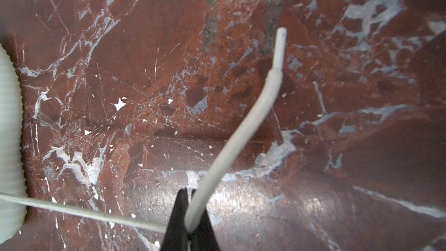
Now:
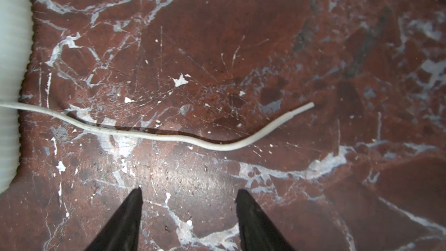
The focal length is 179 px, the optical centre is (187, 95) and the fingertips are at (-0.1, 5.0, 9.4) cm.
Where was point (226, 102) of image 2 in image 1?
[159, 113]
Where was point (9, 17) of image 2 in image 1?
[0, 90]
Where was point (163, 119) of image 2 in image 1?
[114, 142]
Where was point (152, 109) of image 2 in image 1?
[104, 135]
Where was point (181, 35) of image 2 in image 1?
[111, 65]
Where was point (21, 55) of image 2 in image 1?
[14, 116]
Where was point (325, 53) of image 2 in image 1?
[234, 38]
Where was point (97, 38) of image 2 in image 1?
[59, 87]
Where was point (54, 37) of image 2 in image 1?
[34, 96]
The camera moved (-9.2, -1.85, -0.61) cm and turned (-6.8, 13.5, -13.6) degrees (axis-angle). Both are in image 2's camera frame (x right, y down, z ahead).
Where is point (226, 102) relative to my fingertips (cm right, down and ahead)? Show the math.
Match in image 1: (159, 113)
Lens distortion: small
With the camera's turn undone = (159, 113) rotated by (6.8, -13.5, 13.6) degrees = (113, 80)
Parallax in x = 113 - 226 = -113 px
Pixels from centre = 113 - 187 = -74 px
Depth = (focal length * move right - pixels from centre * move ahead) / parallax = (179 * (-9.2) - (-74) * (-0.61)) / (-113) = (-1646.8 - 45.14) / (-113) = -1691.94 / (-113) = 15.0 cm
Right of the camera = (x - centre x) * depth / focal length = (226 - 187) * 15.0 / 179 = 3.3 cm
Down from the camera = (y - centre y) * depth / focal length = (102 - 95) * 15.0 / 179 = 0.6 cm
Offset = (right, down, depth) - fingertips = (3.3, 0.6, 15.0) - (-0.1, 5.0, 9.4) = (3.4, -4.4, 5.6) cm
Between the fingers? no
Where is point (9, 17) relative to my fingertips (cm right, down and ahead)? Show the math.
Match in image 1: (0, 90)
Lens distortion: small
With the camera's turn undone = (0, 90) rotated by (6.8, -13.5, 13.6) degrees = (-116, -6)
Parallax in x = -116 - 9 = -125 px
Pixels from centre = -116 - 187 = -303 px
Depth = (focal length * move right - pixels from centre * move ahead) / parallax = (179 * (-9.2) - (-303) * (-0.61)) / (-125) = (-1646.8 - 184.83) / (-125) = -1831.63 / (-125) = 14.7 cm
Right of the camera ≈ -14.6 cm
Down from the camera ≈ -6.0 cm
Offset = (right, down, depth) - fingertips = (-14.6, -6.0, 14.7) - (-0.1, 5.0, 9.4) = (-14.5, -11.0, 5.3) cm
Between the fingers? no
